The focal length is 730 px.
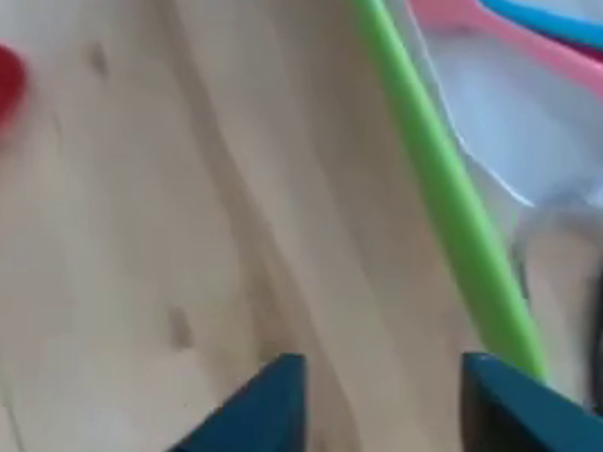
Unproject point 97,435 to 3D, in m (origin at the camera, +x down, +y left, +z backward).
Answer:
(0.094, 0.091, -0.326)

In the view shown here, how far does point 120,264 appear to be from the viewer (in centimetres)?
35.0

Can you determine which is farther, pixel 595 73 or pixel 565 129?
pixel 565 129

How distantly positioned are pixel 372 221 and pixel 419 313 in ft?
0.171

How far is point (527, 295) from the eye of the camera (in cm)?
36.8

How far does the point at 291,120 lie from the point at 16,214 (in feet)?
0.465

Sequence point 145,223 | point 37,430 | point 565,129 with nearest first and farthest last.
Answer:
point 37,430
point 145,223
point 565,129

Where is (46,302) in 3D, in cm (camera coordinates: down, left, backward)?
(3.6, 11.8, -34.1)

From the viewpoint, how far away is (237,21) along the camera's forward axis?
1.301 ft

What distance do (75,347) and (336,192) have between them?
14.6cm

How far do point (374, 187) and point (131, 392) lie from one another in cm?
15.5

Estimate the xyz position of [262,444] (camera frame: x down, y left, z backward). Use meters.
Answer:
(0.023, 0.004, -0.075)

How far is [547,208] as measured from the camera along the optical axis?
0.293 metres

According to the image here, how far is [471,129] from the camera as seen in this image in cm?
38.8

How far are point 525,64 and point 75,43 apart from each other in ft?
0.781

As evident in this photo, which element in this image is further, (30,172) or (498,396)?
(30,172)

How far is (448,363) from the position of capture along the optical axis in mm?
353

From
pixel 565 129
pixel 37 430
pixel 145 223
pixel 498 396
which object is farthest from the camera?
pixel 565 129

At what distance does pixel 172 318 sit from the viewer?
1.132 ft

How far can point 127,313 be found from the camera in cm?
34.3

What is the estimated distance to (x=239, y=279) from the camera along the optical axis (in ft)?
1.162

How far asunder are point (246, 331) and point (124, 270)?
0.064 metres
